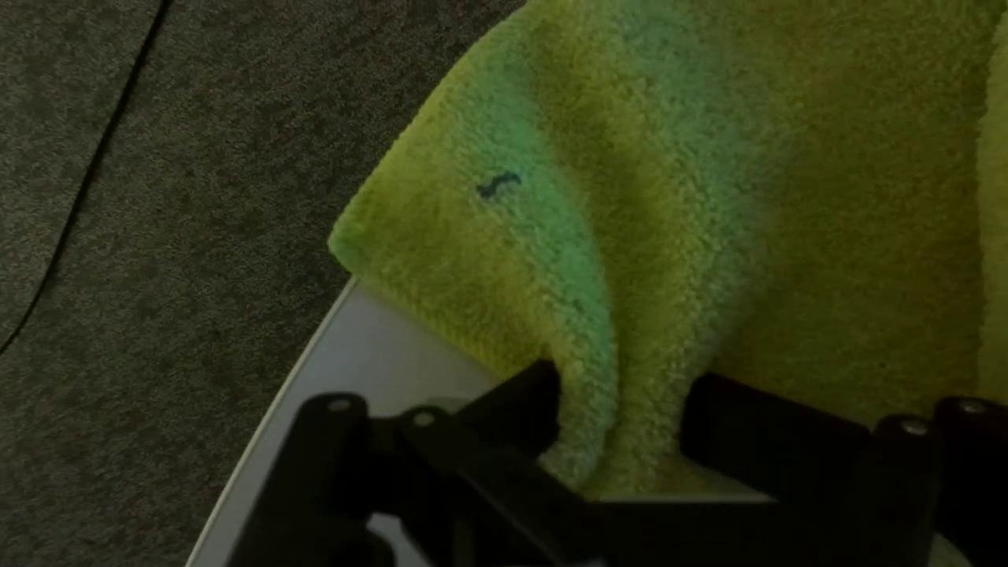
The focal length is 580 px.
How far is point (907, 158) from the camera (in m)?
0.14
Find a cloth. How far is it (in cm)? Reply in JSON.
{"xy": [673, 199], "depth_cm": 14.9}
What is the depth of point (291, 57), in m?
0.96
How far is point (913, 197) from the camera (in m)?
0.14
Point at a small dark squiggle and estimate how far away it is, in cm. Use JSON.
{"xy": [488, 190], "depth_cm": 15.2}
